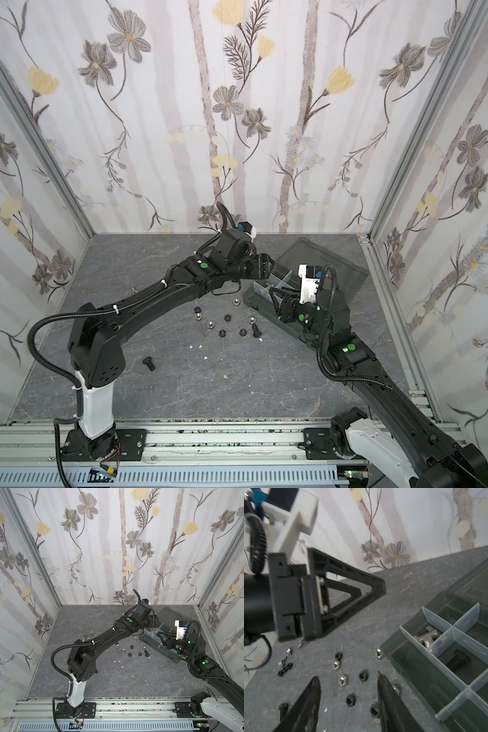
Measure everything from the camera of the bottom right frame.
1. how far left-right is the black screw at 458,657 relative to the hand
7.9 inches to the right
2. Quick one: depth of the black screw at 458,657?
9.8 inches
